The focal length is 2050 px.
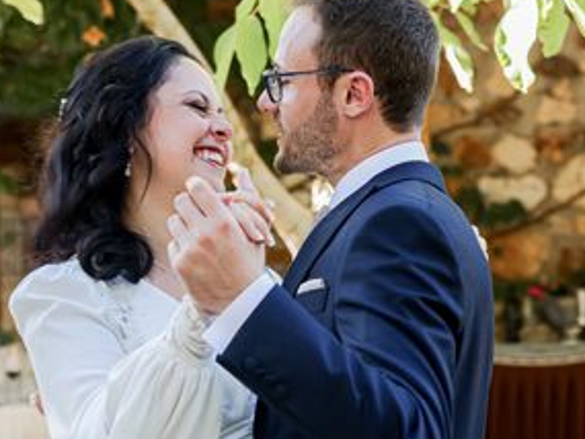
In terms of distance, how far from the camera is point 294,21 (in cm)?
206

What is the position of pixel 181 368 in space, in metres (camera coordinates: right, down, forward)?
(-0.11, 0.14, 1.96)

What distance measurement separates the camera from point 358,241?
76.0 inches

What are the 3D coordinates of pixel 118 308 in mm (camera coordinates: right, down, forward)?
(-186, 95, 2181)

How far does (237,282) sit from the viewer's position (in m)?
1.84

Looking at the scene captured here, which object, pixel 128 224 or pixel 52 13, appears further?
pixel 52 13

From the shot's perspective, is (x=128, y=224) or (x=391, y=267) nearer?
(x=391, y=267)

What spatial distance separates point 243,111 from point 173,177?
9016mm

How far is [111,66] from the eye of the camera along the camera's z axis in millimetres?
2344

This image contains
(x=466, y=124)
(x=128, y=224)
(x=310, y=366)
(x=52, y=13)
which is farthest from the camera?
(x=466, y=124)

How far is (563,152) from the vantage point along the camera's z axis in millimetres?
11216

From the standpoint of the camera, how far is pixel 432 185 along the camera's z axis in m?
2.01

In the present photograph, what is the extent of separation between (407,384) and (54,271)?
547mm

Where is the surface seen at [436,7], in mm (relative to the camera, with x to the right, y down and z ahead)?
(309, -457, 4433)

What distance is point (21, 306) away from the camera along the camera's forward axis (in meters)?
2.19

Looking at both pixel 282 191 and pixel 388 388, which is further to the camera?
pixel 282 191

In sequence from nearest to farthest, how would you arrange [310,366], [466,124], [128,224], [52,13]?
[310,366] < [128,224] < [52,13] < [466,124]

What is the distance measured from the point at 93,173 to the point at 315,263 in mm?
392

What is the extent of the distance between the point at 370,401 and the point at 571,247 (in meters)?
9.50

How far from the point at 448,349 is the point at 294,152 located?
31 centimetres

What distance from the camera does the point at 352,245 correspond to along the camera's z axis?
1.93 m

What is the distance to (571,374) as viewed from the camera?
9919mm

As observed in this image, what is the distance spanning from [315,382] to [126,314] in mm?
465
